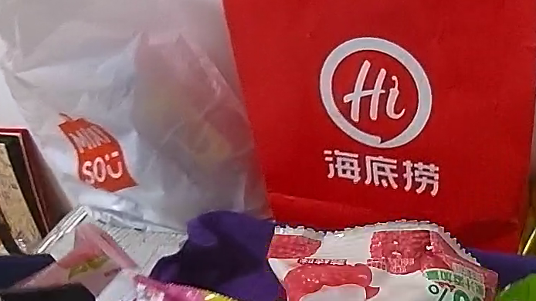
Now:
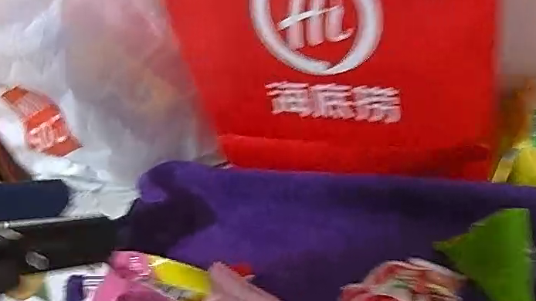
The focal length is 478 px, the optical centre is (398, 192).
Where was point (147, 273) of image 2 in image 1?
out of view
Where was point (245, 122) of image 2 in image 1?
[301, 182]
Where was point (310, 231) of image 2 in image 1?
hidden
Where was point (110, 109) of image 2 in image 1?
[169, 154]
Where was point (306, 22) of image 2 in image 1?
[366, 99]
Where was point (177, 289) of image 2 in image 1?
out of view
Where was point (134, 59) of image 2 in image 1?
[196, 111]
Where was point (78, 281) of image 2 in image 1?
out of view
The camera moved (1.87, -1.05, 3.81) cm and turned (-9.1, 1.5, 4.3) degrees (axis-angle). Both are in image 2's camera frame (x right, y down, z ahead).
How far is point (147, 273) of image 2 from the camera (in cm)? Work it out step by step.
In image 1: out of view, so can't triangulate
Estimated depth ≈ 25.8 cm
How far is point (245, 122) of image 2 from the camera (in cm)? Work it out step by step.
In image 1: (301, 182)
Lens distortion: too large to triangulate
Estimated depth ≈ 35.5 cm
